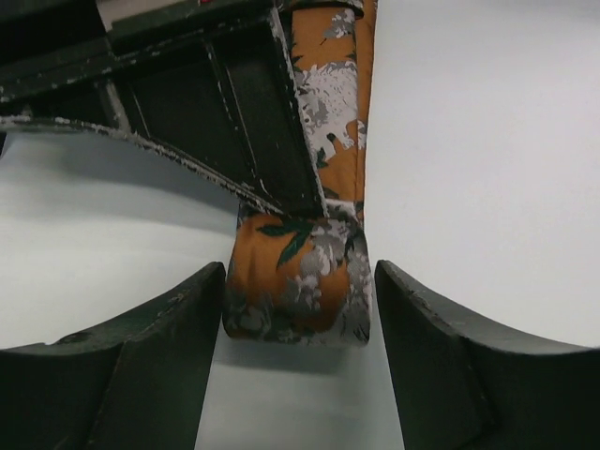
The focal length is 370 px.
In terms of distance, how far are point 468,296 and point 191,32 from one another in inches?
5.74

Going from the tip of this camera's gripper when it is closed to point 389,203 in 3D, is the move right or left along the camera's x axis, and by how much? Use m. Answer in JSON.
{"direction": "right", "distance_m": 0.042}

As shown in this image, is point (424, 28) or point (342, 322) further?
point (424, 28)

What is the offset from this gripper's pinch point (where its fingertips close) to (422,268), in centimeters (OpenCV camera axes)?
(5.4, -0.1, 0.7)

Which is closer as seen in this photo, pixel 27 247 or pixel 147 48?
pixel 147 48

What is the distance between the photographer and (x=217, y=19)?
11.1 cm

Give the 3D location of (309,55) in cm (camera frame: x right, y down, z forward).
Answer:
(0.3, -9.0, 18.4)

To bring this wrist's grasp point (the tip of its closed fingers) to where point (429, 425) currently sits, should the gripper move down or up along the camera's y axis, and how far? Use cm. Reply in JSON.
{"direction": "down", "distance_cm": 3.0}

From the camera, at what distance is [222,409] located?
0.429ft

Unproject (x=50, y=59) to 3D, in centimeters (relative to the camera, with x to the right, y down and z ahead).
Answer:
(-8.0, -5.4, 11.0)

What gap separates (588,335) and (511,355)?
128 millimetres

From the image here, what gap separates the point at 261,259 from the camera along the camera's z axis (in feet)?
0.41

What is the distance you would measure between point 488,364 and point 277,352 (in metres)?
0.09

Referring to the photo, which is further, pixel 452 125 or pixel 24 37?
pixel 452 125

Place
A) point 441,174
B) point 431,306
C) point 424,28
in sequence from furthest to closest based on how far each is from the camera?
point 424,28, point 441,174, point 431,306

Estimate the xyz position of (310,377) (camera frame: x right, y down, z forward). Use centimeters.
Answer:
(0.3, 5.6, 13.7)

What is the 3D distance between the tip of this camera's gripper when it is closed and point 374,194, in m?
0.05

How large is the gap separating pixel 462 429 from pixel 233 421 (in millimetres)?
88

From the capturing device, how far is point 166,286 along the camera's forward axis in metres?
0.15

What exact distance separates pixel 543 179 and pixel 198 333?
17.4 cm

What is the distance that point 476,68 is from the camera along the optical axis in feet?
0.66

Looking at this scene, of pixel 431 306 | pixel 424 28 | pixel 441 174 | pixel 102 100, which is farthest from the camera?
pixel 424 28

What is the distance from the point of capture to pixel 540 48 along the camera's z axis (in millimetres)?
208

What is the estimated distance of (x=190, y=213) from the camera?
0.16 metres

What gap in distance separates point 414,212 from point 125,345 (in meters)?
0.13

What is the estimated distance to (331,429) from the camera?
0.13m

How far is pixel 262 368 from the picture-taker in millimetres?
137
